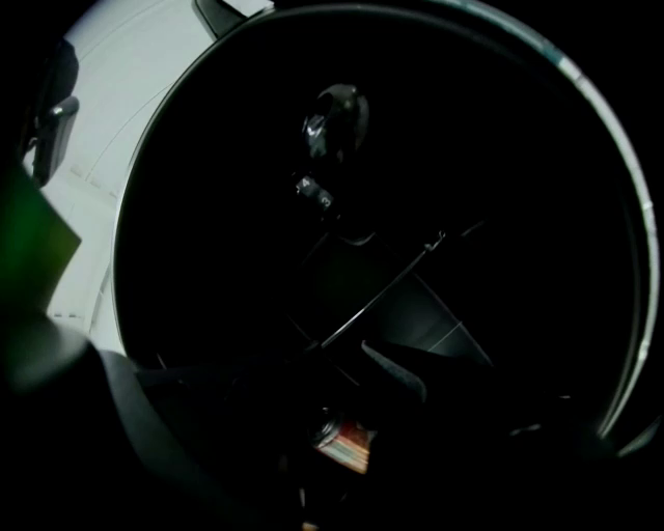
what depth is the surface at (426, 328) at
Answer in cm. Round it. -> 29 centimeters
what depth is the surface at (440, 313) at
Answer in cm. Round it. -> 28 centimeters
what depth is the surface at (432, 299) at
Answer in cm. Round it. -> 29 centimeters
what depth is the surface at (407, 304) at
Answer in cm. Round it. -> 30 centimeters
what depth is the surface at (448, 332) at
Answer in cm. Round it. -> 28 centimeters
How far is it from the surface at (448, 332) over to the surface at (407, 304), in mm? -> 118 millimeters
